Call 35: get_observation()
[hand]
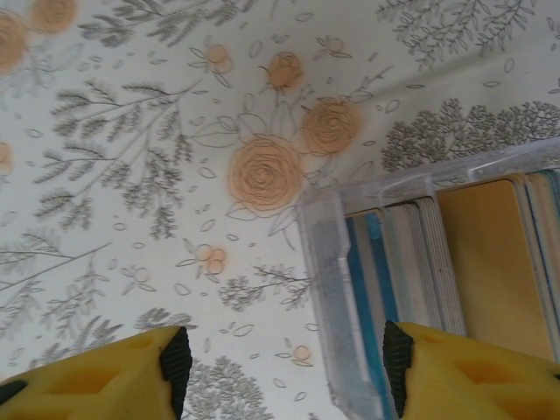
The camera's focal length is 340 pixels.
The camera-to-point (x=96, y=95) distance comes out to 7.6 inches.
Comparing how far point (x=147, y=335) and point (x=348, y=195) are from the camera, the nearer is point (x=147, y=335).
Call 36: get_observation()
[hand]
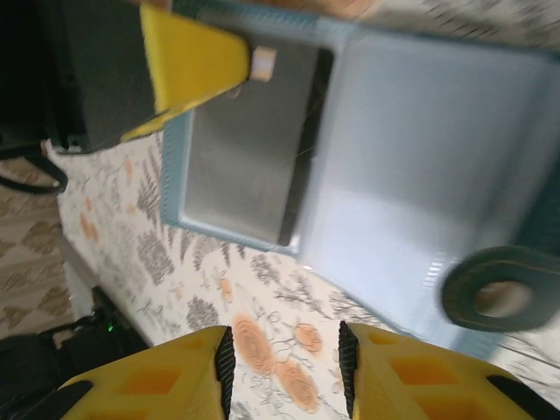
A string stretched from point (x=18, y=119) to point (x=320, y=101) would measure 4.6 inches.
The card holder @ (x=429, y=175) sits 4.2 inches from the camera.
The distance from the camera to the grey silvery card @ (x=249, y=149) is 5.8 inches.
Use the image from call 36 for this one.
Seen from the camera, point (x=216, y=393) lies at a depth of 2.9 inches.
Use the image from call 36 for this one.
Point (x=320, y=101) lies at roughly 5.3 inches from the camera.
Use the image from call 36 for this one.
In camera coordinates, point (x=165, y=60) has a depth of 4.6 inches.
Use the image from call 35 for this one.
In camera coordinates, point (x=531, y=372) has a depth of 2.5 inches.
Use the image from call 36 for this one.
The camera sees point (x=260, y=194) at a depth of 6.0 inches.
